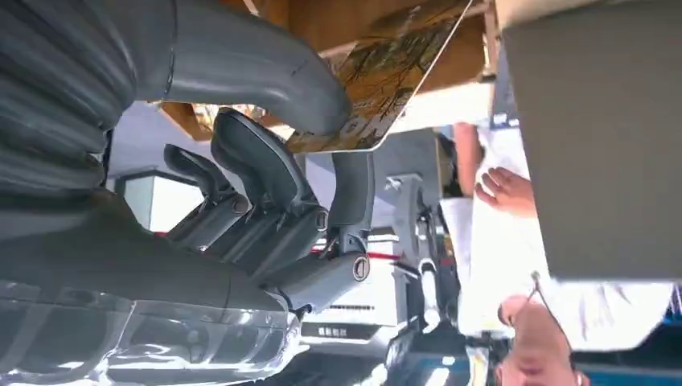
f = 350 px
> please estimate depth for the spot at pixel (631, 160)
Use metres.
About 0.230 metres
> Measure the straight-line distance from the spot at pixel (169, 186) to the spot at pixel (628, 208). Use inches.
About 134.3 inches
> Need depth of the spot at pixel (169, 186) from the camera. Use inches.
About 123.8 inches
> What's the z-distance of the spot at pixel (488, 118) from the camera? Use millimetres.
About 532 millimetres
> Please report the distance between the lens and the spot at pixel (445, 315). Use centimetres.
About 209.6 centimetres
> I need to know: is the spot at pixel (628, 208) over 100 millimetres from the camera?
Yep
